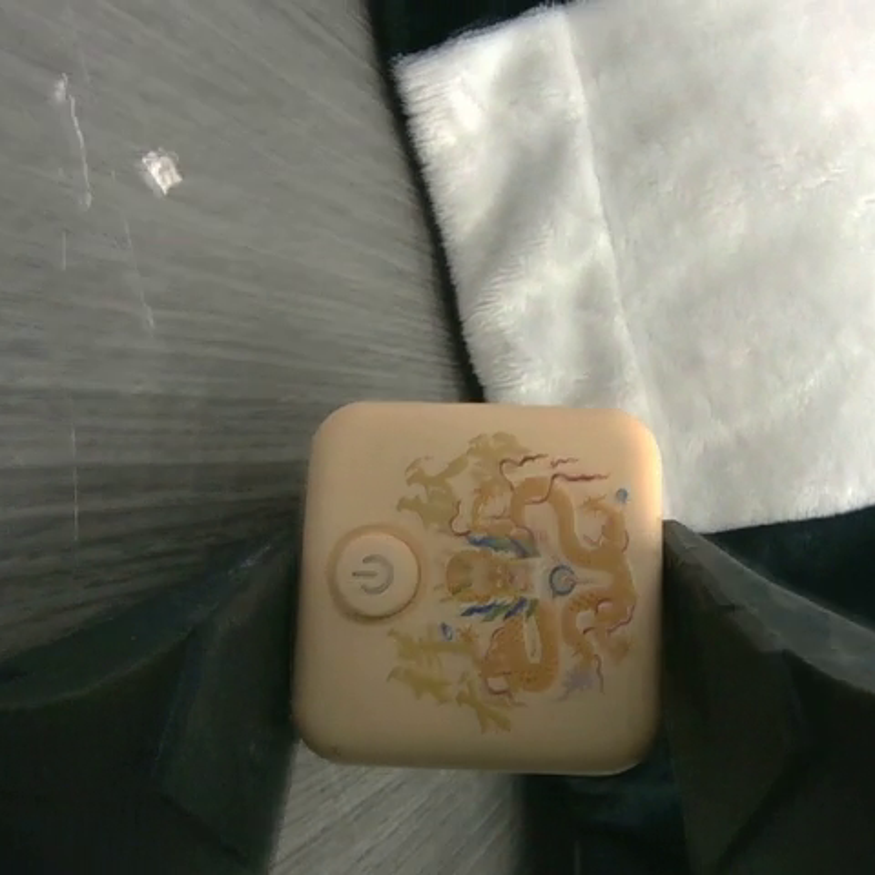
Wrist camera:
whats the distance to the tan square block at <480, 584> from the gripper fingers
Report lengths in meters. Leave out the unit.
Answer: 0.036
